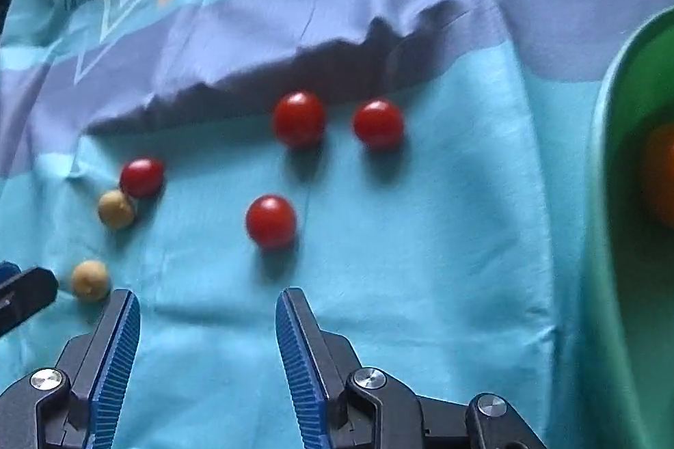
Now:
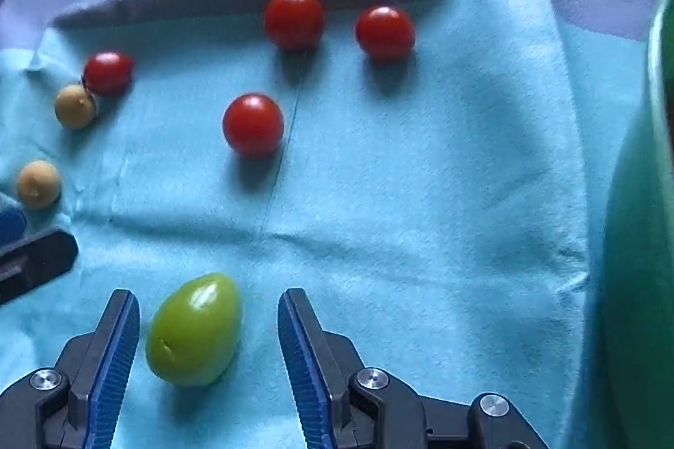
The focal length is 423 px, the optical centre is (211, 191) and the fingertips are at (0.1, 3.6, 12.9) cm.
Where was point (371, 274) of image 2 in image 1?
[377, 341]
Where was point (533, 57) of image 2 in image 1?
[504, 134]
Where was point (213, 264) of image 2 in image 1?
[246, 344]
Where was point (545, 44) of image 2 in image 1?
[515, 120]
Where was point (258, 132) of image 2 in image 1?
[275, 228]
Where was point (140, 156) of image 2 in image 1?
[177, 252]
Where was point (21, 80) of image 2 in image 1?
[64, 186]
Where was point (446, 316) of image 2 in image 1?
[442, 370]
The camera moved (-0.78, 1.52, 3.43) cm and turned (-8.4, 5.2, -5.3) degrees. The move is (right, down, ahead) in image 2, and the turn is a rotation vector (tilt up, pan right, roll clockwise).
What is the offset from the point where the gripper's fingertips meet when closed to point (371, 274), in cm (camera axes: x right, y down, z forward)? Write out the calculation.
Match in image 1: (377, 341)
Lens distortion: too large to triangulate
Depth ~ 14.9 cm
Right of the camera ~ 6.0 cm
Down from the camera ~ 3.1 cm
From the fingertips = (right, down, depth) - fingertips = (6.0, 3.1, 14.9) - (0.1, 3.6, 12.9) = (5.9, -0.5, 2.0) cm
Between the fingers? no
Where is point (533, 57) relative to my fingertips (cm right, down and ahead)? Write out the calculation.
Match in image 1: (504, 134)
Lens distortion: too large to triangulate
Depth ~ 11.8 cm
Right of the camera ~ 12.1 cm
Down from the camera ~ -5.0 cm
From the fingertips = (right, down, depth) - fingertips = (12.1, -5.0, 11.8) - (0.1, 3.6, 12.9) = (12.0, -8.6, -1.1) cm
Between the fingers? no
